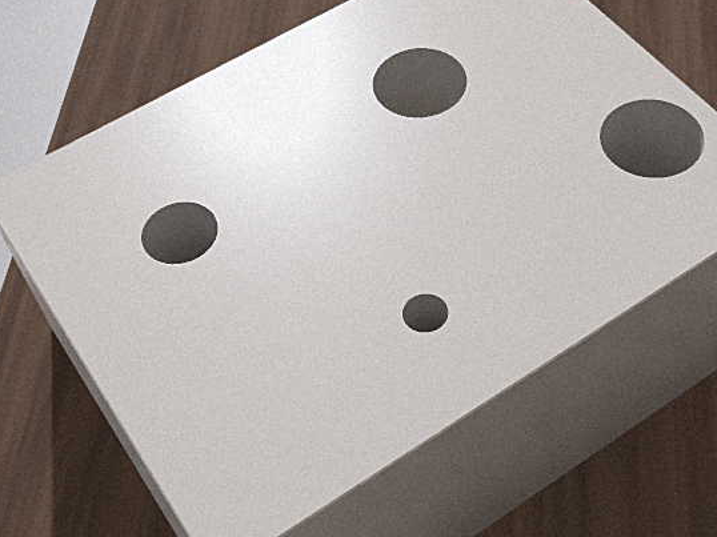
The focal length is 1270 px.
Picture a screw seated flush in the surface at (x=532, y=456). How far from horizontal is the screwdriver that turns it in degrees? approx. 0 degrees
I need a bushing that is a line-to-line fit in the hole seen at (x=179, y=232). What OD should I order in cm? approx. 2 cm
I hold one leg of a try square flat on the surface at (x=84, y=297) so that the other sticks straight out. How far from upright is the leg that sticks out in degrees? approx. 0 degrees
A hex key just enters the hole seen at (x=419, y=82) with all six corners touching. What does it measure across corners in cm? approx. 3 cm
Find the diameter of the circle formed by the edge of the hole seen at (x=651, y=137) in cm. approx. 3 cm
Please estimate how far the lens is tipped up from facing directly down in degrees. approx. 35 degrees
